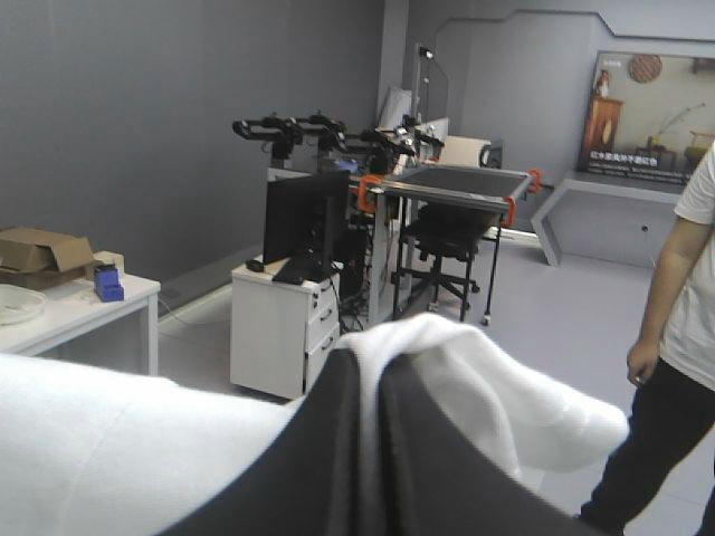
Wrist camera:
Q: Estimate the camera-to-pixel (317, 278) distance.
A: 2.53 meters
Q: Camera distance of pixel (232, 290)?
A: 2.53 meters
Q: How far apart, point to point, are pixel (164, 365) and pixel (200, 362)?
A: 0.18 meters
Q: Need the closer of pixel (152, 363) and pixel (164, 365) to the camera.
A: Pixel (152, 363)
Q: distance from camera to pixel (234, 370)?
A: 2.64 meters
